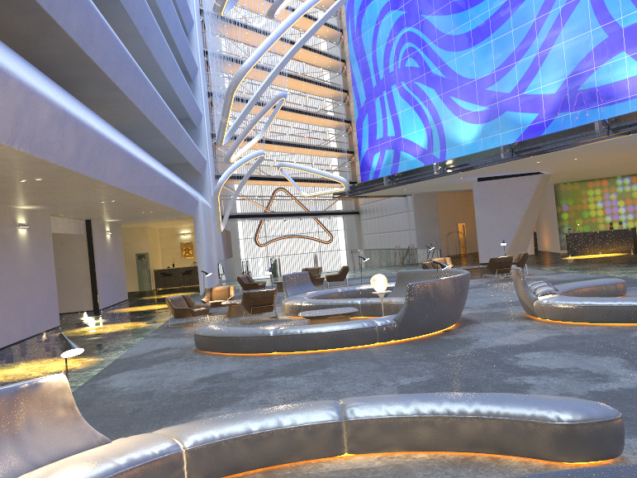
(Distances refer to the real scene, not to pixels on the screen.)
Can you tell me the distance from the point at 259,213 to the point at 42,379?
43.6 meters

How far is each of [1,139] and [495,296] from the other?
13.2m

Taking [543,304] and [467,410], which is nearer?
[467,410]

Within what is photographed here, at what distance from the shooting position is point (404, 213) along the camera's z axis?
164 ft

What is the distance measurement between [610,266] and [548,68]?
24.9ft

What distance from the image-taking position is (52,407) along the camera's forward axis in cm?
559

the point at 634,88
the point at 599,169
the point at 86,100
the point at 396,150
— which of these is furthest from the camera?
the point at 396,150

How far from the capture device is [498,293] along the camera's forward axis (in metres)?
19.4

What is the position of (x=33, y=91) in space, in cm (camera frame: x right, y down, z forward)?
(-380, -197, 967)

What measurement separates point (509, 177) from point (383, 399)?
30.1m

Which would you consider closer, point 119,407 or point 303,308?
point 119,407

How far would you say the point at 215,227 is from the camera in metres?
41.5

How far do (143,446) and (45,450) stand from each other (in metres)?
0.71

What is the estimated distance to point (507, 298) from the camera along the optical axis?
1812 cm

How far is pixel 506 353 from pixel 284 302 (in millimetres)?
8861

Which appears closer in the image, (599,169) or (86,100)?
(86,100)

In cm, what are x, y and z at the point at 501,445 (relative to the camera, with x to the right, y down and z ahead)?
(142, 161, 574)

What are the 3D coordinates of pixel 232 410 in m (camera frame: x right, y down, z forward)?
(-0.98, 1.96, 8.36)

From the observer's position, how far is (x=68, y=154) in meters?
12.1

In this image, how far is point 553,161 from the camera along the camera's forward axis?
3013cm

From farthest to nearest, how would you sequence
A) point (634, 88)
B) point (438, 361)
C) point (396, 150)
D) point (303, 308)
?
point (396, 150) > point (634, 88) > point (303, 308) > point (438, 361)

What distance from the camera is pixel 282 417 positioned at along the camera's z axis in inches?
241

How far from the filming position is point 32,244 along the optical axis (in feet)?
66.0
